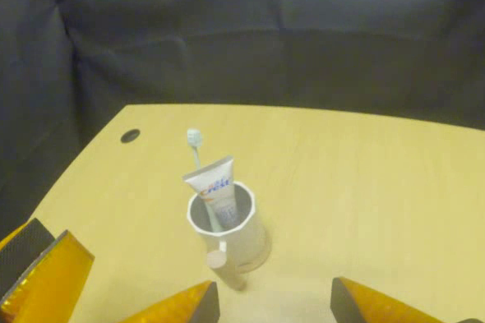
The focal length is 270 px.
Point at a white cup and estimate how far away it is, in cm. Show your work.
Location: (238, 246)
Opposite edges: (205, 244), (261, 224)
Apparent size = sqrt((261 - 205)^2 + (244 - 224)^2) = 59 px
Physical size ≈ 6.6 cm
Depth = focal length * physical size / apparent size = 270 * 6.6 / 59 = 30.2 cm
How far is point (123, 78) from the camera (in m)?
0.797
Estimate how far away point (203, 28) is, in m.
0.582
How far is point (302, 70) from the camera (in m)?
0.588
